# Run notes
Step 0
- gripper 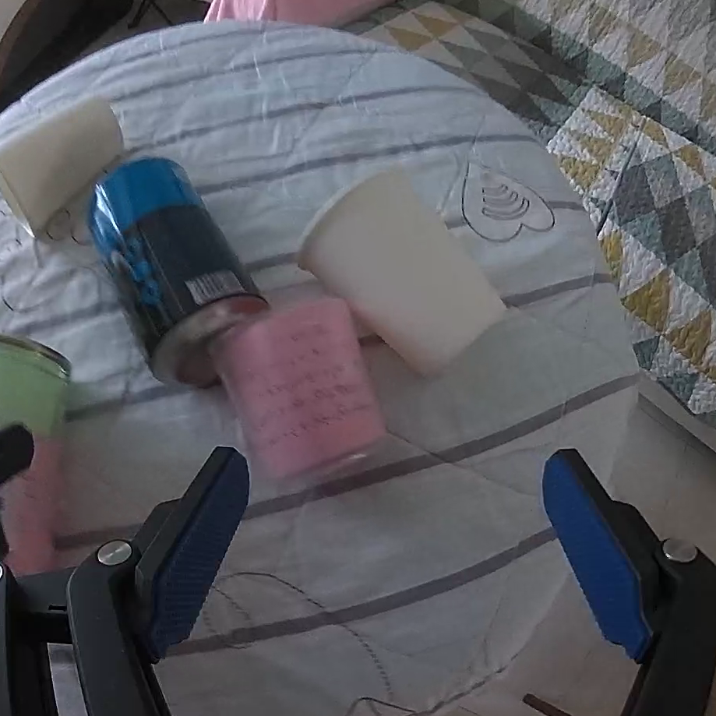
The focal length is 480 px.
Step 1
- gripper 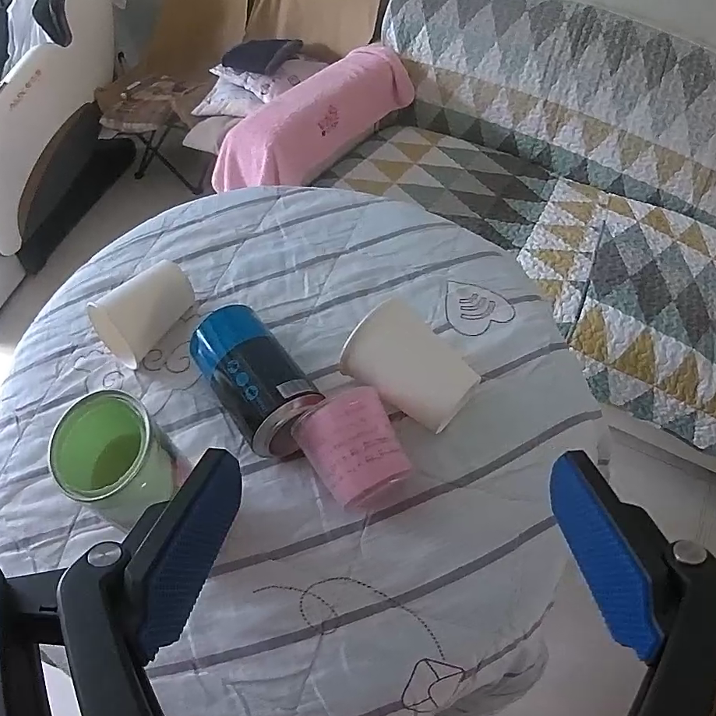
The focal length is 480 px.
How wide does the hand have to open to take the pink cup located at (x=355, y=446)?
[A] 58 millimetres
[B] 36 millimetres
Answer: A
